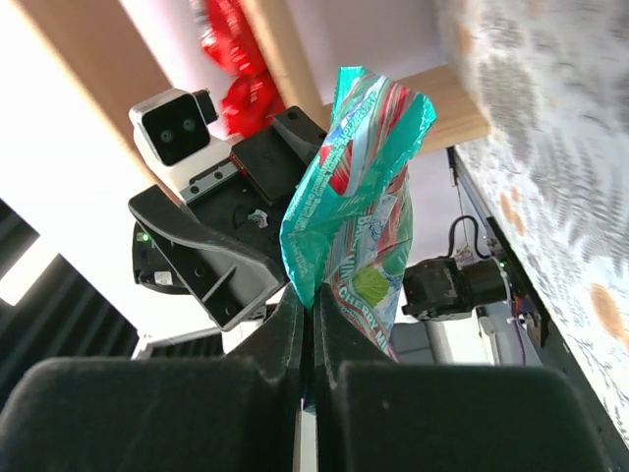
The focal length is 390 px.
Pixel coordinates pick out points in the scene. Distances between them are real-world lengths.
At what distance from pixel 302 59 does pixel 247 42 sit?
0.118m

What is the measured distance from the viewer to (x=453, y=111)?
0.499 metres

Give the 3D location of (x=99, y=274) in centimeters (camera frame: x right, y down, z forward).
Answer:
(-54.8, 8.8, 97.6)

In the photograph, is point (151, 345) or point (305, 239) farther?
point (151, 345)

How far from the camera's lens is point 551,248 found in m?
0.359

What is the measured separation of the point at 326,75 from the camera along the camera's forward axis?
65.6cm

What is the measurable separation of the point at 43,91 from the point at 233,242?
0.711 meters

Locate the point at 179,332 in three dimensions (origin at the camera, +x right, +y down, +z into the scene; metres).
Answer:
(-0.387, 0.264, 1.099)

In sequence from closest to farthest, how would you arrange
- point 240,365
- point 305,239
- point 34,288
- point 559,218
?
point 240,365, point 305,239, point 559,218, point 34,288

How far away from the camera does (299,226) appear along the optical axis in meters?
0.123

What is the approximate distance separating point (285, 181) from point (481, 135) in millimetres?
307

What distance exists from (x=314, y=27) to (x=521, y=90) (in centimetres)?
39.4

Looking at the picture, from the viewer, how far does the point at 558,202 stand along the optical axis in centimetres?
31.6

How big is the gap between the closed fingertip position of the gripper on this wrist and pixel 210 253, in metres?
0.093

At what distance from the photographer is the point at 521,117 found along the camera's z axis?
1.133ft

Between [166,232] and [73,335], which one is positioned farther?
[73,335]

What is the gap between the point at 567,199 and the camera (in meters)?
0.298

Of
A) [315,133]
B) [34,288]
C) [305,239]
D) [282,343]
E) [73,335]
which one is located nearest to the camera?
[282,343]

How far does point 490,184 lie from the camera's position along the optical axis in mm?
524

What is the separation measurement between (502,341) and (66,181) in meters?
0.950

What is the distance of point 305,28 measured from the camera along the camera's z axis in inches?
24.09

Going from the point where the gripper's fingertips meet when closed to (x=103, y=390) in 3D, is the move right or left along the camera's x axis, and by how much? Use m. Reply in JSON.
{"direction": "left", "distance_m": 0.016}

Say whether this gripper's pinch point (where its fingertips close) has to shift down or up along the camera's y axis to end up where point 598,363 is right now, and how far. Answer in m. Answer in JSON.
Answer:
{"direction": "down", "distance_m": 0.085}

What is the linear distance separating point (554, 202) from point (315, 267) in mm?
288

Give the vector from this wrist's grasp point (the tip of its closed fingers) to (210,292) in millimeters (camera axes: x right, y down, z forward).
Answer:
(-59, 11, 76)

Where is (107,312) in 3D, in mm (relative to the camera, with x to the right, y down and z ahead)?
(-1648, 571, 3047)
